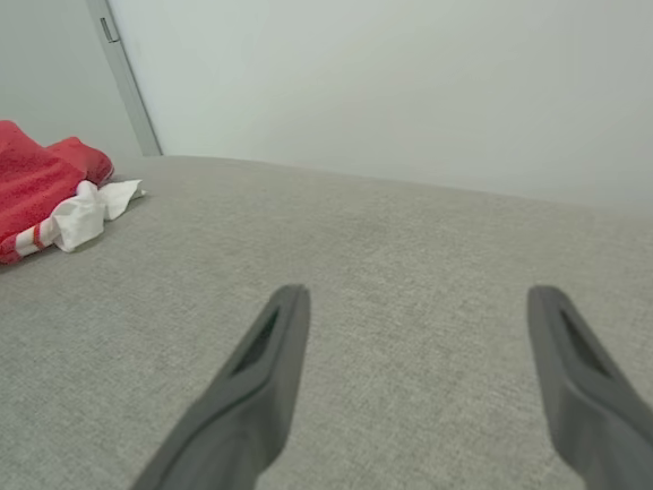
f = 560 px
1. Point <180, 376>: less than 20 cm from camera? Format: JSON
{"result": false}
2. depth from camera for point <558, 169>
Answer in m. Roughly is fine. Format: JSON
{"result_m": 0.53}
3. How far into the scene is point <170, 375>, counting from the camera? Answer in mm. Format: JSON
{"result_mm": 242}
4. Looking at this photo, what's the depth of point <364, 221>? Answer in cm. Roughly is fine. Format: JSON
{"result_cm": 36}
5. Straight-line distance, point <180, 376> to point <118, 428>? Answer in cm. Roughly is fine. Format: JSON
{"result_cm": 3}
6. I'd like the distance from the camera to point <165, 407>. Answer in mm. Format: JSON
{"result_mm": 224}
